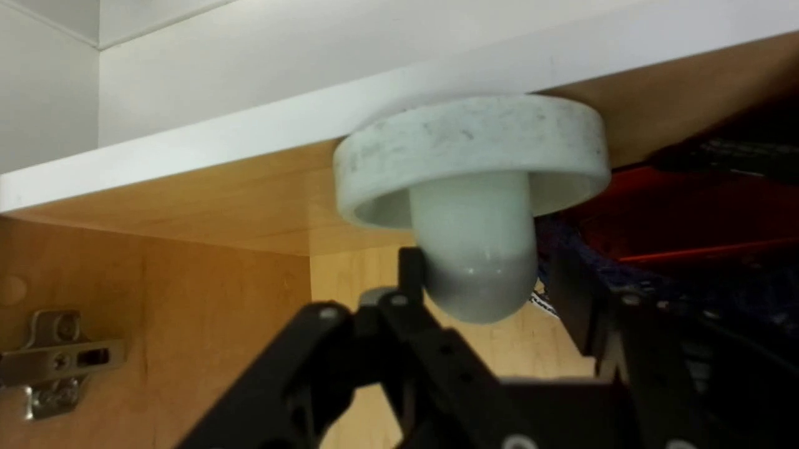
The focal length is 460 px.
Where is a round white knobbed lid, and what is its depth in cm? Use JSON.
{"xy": [534, 135], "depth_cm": 13.1}
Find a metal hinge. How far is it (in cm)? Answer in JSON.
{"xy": [48, 366], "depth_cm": 21.5}
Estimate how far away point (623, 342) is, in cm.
9.8
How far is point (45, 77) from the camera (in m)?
0.59
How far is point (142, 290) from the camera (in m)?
0.28
